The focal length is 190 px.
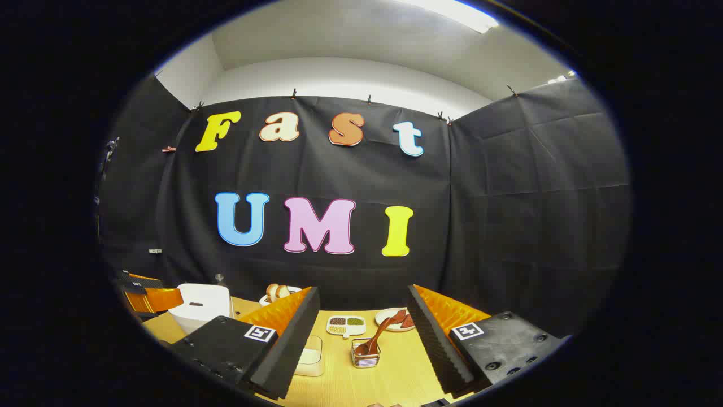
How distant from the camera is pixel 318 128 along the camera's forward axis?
0.980 m

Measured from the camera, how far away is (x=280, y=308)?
0.322 feet

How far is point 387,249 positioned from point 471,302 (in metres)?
0.652

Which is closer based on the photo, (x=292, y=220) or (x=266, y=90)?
(x=292, y=220)

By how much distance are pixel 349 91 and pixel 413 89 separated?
0.876m

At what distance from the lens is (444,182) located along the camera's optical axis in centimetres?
115.6

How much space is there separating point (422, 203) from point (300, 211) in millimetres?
704

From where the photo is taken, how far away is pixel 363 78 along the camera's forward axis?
139.1 centimetres

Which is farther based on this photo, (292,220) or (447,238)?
(447,238)

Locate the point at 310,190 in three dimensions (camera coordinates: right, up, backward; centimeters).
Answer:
(-26.6, 9.9, -91.5)

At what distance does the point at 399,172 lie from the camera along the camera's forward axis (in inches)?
42.15

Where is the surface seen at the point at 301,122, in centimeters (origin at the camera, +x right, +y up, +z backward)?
(-36.3, 57.2, -94.6)

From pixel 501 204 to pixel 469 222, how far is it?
9.69 inches

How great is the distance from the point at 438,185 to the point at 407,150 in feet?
1.108

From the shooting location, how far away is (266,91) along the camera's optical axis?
103.2cm

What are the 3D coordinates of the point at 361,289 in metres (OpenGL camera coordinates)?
(-0.004, -0.509, -0.910)

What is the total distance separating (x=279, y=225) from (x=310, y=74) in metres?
1.548

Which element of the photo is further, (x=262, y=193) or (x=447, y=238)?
(x=447, y=238)

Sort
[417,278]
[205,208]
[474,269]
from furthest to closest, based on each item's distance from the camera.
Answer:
[417,278], [474,269], [205,208]

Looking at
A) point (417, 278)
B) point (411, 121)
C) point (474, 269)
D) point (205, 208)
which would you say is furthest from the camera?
point (411, 121)

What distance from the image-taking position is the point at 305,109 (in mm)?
970

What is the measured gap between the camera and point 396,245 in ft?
3.248

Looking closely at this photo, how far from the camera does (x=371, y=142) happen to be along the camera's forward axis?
1068 mm
